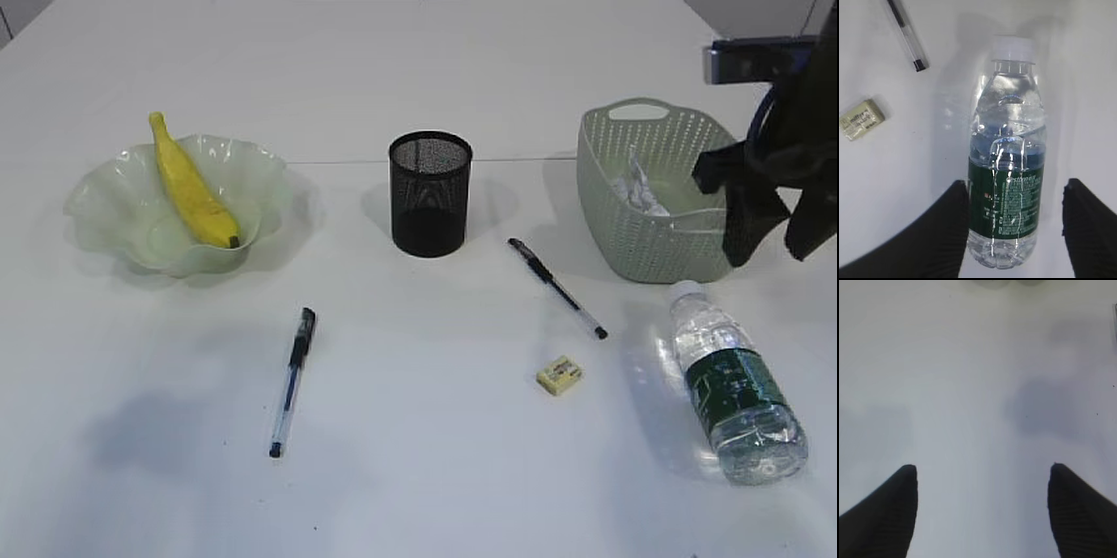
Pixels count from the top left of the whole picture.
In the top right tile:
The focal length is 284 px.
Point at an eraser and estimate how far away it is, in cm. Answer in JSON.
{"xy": [860, 119], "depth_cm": 23.7}
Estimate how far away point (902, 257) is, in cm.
6.7
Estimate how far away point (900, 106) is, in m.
0.248
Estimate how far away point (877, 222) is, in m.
0.273
